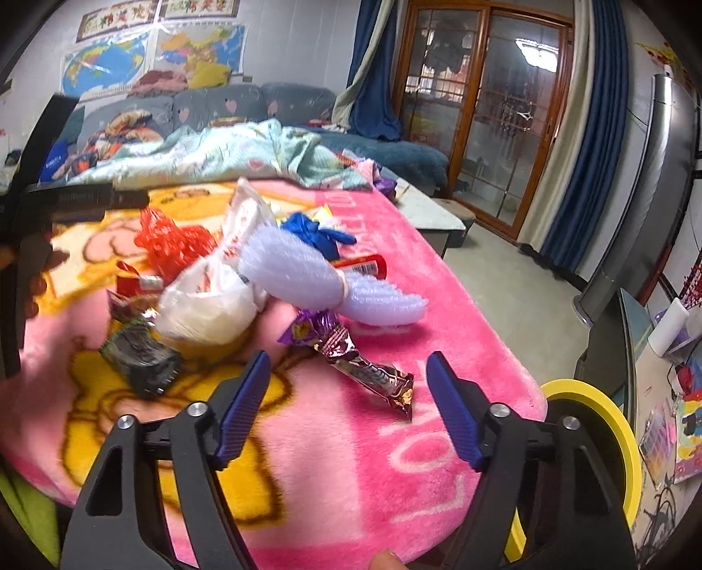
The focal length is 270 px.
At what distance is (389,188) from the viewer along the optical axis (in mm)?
790

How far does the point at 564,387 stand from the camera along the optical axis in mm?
248

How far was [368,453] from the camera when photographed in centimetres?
14.1

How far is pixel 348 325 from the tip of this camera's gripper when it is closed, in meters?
0.097

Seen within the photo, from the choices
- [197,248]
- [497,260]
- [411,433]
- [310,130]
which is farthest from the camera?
[310,130]

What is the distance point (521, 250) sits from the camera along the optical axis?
1.845 m

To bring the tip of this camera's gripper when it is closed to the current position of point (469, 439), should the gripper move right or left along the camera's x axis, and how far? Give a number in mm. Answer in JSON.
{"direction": "right", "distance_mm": 35}

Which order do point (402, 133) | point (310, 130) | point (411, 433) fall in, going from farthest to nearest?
point (402, 133)
point (310, 130)
point (411, 433)

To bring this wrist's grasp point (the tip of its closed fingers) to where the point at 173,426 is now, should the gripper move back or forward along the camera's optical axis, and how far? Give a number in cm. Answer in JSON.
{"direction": "back", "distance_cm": 7.0}

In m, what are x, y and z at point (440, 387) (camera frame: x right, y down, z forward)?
(0.036, 0.039, 0.097)

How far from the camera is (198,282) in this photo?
0.165m

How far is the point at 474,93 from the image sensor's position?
1732 millimetres

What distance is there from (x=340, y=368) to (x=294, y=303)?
51 millimetres

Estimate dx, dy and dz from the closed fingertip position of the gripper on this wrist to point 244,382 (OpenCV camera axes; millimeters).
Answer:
(-38, -2, -42)

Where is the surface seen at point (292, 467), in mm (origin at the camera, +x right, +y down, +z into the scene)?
(-32, 104, 128)

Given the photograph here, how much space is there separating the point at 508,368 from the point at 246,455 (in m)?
0.219

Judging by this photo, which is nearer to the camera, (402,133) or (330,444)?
(330,444)

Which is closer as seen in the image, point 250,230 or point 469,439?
point 469,439

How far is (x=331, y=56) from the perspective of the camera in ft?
8.069

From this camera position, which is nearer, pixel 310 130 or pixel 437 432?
pixel 437 432

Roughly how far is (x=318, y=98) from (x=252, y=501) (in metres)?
3.334

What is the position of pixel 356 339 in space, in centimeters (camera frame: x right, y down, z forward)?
(0.6, 4.1, 21.5)

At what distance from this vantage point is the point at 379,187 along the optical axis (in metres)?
0.766

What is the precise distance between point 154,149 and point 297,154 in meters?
0.405

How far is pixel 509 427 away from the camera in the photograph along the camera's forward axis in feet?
0.202

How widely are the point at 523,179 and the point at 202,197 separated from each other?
2.359 meters

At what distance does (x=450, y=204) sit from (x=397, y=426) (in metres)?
1.721
